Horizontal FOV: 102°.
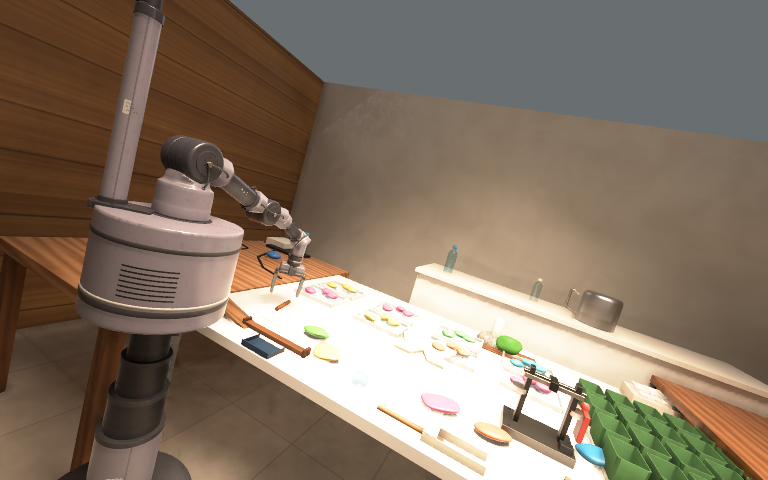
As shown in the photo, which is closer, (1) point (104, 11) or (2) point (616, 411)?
(2) point (616, 411)

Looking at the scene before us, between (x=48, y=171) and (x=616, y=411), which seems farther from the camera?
(x=48, y=171)

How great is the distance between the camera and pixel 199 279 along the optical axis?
786 millimetres

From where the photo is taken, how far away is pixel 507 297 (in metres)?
2.128

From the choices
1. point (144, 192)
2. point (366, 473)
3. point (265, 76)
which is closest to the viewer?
point (366, 473)

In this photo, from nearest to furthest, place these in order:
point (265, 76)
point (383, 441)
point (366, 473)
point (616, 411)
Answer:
point (383, 441), point (616, 411), point (366, 473), point (265, 76)

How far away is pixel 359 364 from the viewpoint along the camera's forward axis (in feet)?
3.961

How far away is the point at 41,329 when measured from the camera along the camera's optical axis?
6.550 ft

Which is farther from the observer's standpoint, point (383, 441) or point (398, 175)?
point (398, 175)

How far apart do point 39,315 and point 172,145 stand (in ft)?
7.045

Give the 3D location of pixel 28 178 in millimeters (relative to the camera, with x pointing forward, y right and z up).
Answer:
(1786, -2010, 348)

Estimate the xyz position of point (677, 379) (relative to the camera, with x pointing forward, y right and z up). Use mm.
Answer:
(1736, 1613, -766)

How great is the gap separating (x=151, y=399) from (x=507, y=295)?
2.014 metres

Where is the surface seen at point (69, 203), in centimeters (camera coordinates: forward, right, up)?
(197.8, -196.9, 22.9)

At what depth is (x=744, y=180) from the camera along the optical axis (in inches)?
90.84

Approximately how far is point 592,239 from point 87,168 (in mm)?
3725

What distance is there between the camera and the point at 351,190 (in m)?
3.550

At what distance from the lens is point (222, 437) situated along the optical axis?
62.92 inches

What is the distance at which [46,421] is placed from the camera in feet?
4.653

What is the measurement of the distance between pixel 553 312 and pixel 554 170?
4.448 feet

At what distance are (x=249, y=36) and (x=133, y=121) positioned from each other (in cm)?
250.2

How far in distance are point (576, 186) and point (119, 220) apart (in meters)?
3.040

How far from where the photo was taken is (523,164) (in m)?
2.876
